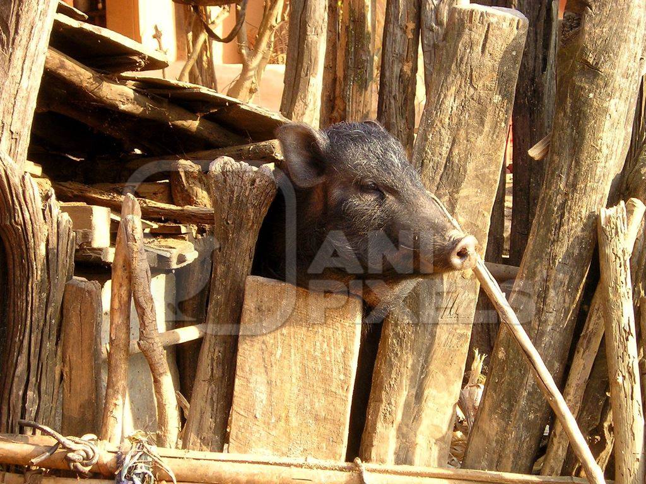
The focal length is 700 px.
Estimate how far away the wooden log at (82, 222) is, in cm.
365.0
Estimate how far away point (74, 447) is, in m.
2.598
